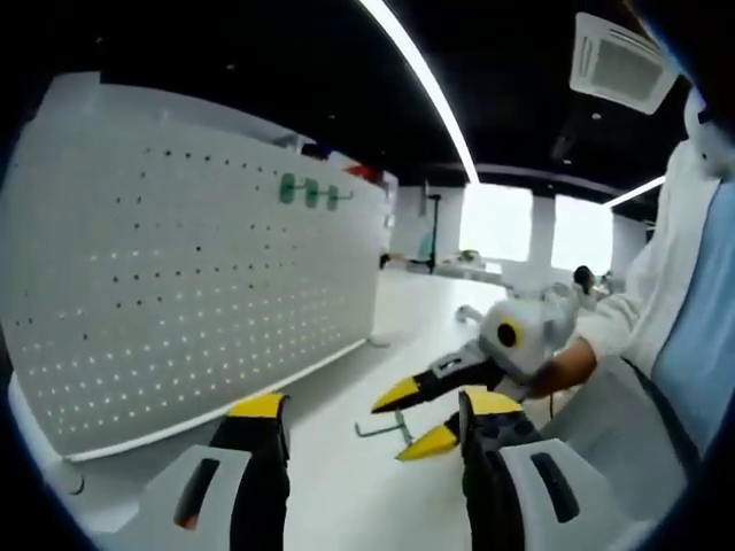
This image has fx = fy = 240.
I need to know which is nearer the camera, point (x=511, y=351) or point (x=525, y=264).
point (x=511, y=351)
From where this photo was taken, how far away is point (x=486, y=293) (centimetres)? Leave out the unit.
137
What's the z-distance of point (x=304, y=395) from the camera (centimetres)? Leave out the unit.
35
